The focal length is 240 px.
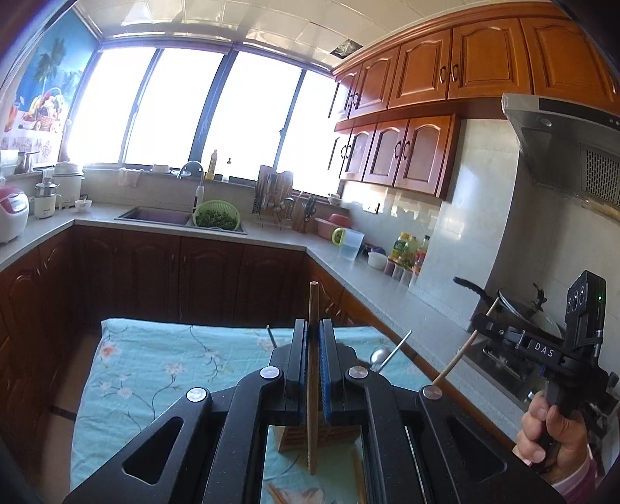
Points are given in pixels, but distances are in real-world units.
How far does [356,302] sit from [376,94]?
1202 millimetres

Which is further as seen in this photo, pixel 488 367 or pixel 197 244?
pixel 197 244

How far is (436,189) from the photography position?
0.905 metres

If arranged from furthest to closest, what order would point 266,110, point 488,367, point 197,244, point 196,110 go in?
point 266,110
point 196,110
point 197,244
point 488,367

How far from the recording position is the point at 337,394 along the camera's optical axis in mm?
72

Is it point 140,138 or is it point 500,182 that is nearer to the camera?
point 500,182

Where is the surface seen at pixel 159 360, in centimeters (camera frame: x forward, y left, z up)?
(37.7, 31.2, -19.1)

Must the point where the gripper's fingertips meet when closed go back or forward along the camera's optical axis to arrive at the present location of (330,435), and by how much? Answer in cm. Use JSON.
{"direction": "forward", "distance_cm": 16.8}

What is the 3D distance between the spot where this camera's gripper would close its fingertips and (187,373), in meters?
0.390

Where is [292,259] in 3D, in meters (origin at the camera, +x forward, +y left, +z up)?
(1.394, 0.125, 0.035)

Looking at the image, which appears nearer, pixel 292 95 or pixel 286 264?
pixel 286 264

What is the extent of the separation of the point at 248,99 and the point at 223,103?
20.2 cm

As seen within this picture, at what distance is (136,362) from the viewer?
345mm

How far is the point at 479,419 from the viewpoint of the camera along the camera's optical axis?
385 mm

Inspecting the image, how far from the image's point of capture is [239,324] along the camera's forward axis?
1.408 metres

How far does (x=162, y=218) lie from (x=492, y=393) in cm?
181.8

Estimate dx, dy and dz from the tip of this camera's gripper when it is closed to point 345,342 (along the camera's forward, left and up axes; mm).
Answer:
(506, -89, -178)

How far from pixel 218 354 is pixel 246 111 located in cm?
184.1

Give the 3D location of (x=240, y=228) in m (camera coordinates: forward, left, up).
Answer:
(1.404, 0.454, 0.224)

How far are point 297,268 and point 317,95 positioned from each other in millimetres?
1542

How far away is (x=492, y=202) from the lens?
703 millimetres

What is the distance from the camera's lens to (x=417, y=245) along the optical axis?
4.168 feet

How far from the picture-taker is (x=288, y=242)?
1.396 meters

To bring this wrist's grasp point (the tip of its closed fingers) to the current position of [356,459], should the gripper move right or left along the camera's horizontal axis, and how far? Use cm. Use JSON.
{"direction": "right", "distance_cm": 7.0}

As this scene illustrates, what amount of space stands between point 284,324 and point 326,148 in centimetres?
147.9

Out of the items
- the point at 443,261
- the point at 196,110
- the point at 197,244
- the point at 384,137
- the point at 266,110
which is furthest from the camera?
the point at 266,110

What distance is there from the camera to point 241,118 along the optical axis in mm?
1576
